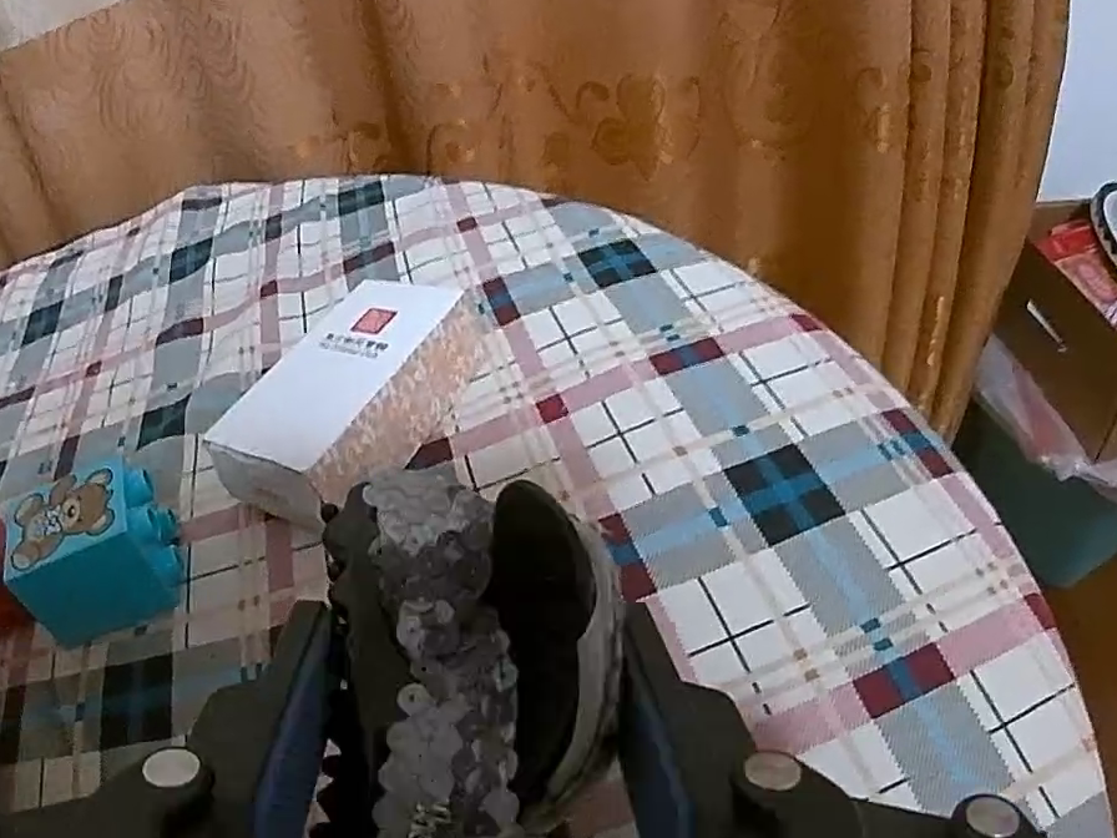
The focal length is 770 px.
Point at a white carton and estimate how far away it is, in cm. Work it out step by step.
Position in the image: (377, 378)
Edge pixels: (251, 502), (461, 289)
Apparent size = sqrt((461 - 251)^2 + (502 - 289)^2) = 299 px
Physical size: about 8.4 cm
Distance from the camera = focal length * physical size / apparent size = 770 * 8.4 / 299 = 21.6 cm
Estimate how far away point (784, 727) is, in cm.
12.8
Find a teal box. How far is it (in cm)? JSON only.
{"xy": [92, 546], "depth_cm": 16.9}
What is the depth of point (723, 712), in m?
0.09
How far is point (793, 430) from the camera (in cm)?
18.0
